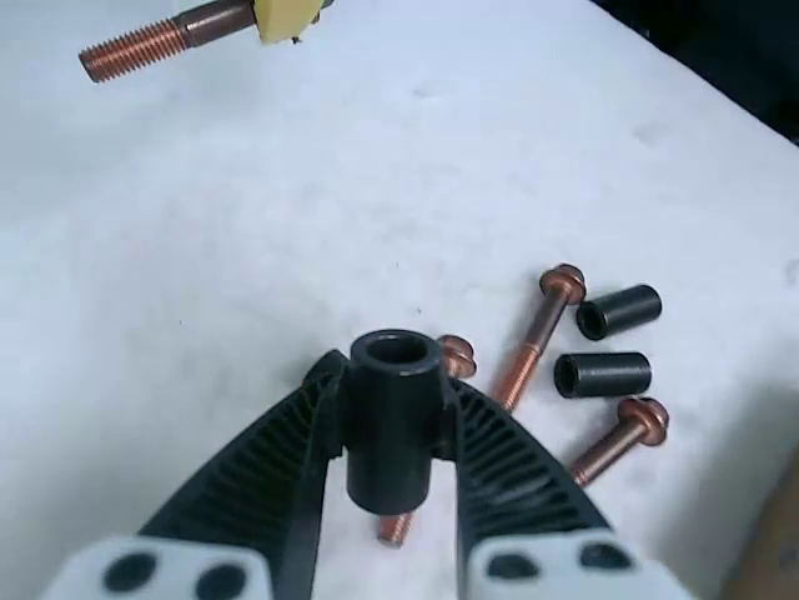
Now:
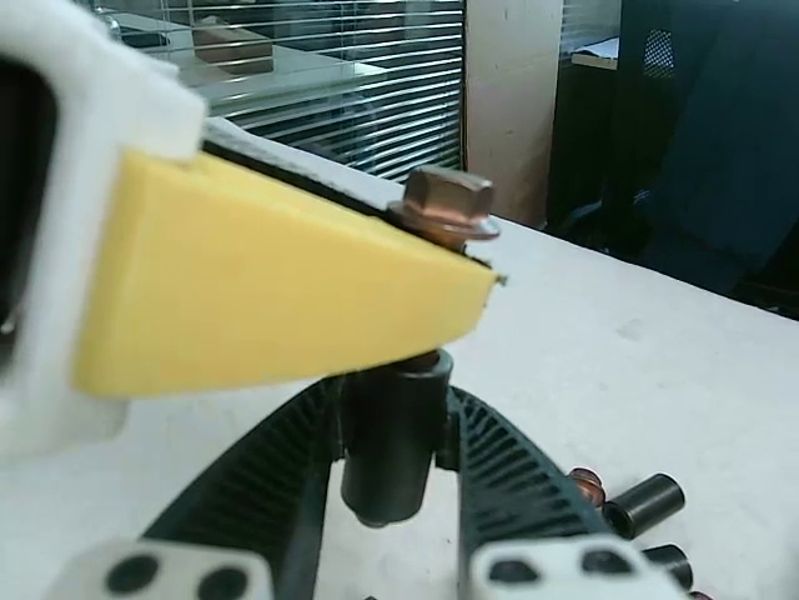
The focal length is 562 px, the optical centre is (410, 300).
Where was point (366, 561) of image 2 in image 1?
[336, 319]
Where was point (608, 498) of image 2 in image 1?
[588, 297]
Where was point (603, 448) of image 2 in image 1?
[591, 250]
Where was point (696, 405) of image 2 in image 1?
[691, 224]
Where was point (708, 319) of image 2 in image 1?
[726, 138]
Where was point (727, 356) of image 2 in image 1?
[734, 180]
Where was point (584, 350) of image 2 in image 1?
[594, 146]
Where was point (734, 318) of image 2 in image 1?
[752, 142]
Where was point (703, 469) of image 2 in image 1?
[683, 286]
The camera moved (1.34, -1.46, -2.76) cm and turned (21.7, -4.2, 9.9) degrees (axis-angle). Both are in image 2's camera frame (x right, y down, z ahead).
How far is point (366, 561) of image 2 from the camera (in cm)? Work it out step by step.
Match in image 1: (336, 319)
Lens distortion: small
With the camera's turn undone = (336, 319) rotated by (-21.7, 4.2, -9.9) degrees = (397, 554)
Disparity in x = 397 - 366 = 31 px
Pixels from centre = 397 - 410 = -13 px
Depth = (focal length * move right - pixels from centre * move ahead) / disparity = (562 * 1.34 - (-13) * (-2.76)) / 31 = (753.08 - 35.88) / 31 = 717.2 / 31 = 23.1 cm
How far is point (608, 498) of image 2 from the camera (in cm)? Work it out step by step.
Match in image 1: (588, 297)
Lens distortion: small
With the camera's turn undone = (588, 297) rotated by (-21.7, 4.2, -9.9) degrees = (664, 483)
Disparity in x = 664 - 608 = 56 px
Pixels from centre = 664 - 410 = 254 px
Depth = (focal length * move right - pixels from centre * move ahead) / disparity = (562 * 1.34 - 254 * (-2.76)) / 56 = (753.08 - (-701.04)) / 56 = 1454.12 / 56 = 26.0 cm
